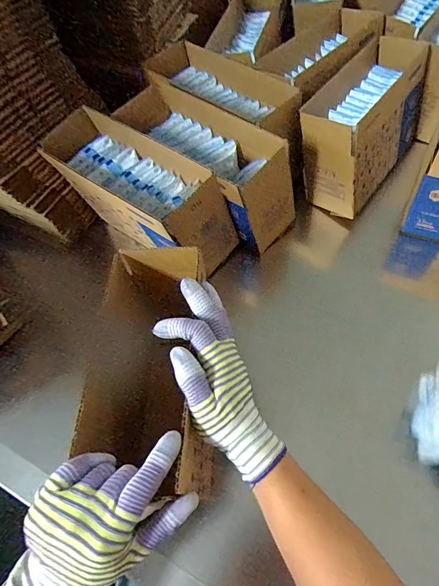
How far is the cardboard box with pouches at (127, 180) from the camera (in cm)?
52.0
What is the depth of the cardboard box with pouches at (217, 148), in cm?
55.8
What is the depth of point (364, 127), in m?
0.531
